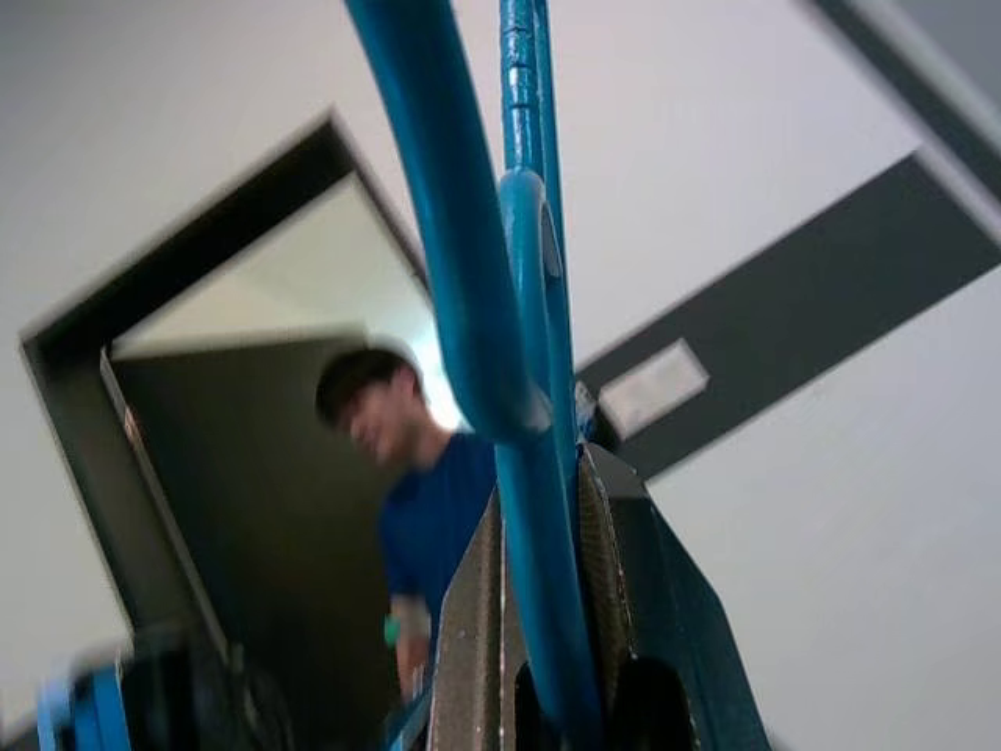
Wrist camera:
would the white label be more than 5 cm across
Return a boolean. True
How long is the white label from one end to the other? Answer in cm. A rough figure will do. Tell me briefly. Best guess, 17 cm.
